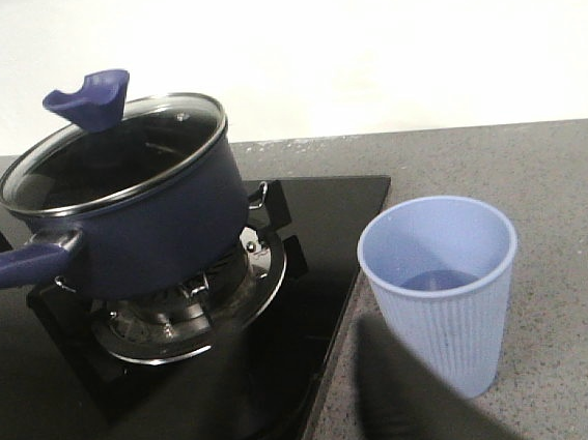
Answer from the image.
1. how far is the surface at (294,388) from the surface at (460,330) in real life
Roughly 0.132m.
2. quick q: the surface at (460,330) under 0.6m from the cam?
yep
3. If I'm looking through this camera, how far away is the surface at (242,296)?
About 0.413m.
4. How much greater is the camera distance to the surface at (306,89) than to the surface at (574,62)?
I'd say 0.109m.
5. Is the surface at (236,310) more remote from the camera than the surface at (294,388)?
yep
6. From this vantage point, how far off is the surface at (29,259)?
Its depth is about 0.296m.
